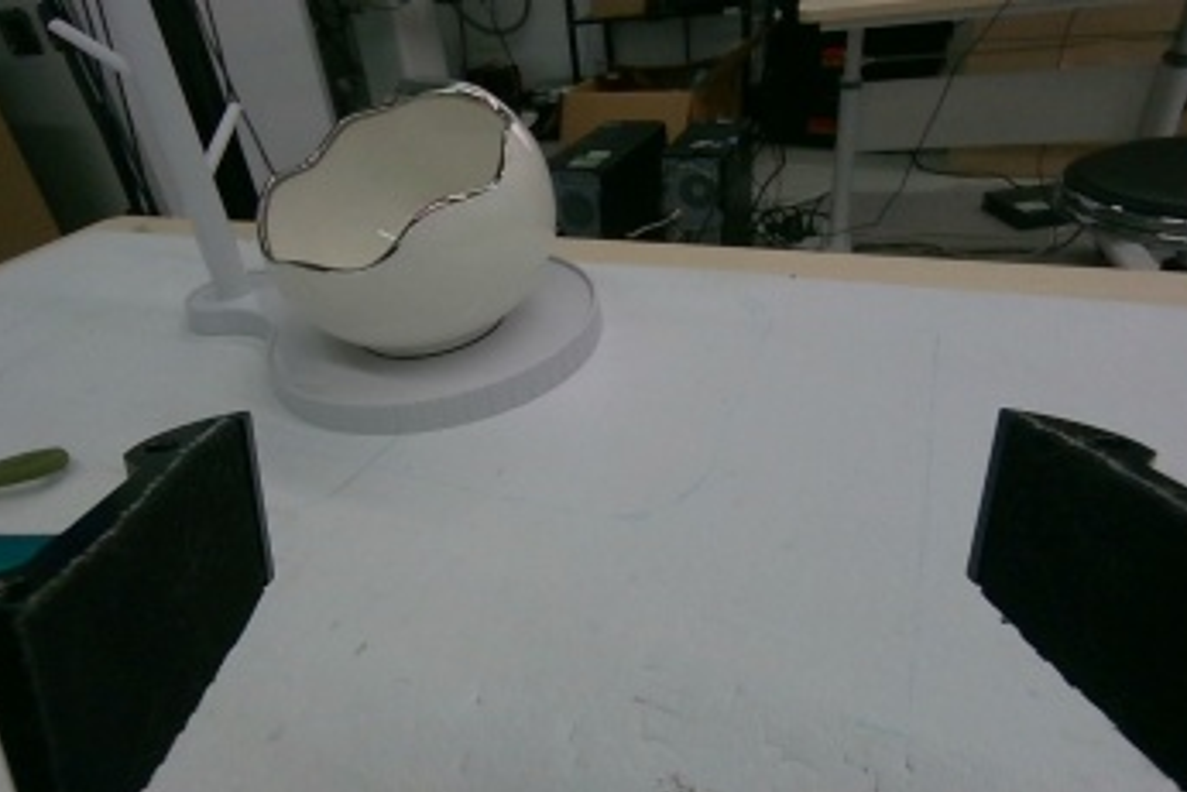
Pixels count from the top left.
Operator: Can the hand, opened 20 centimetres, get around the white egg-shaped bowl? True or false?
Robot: true
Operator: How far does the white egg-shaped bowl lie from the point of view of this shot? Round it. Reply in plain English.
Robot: Judging by eye, the white egg-shaped bowl is 38 centimetres from the camera.
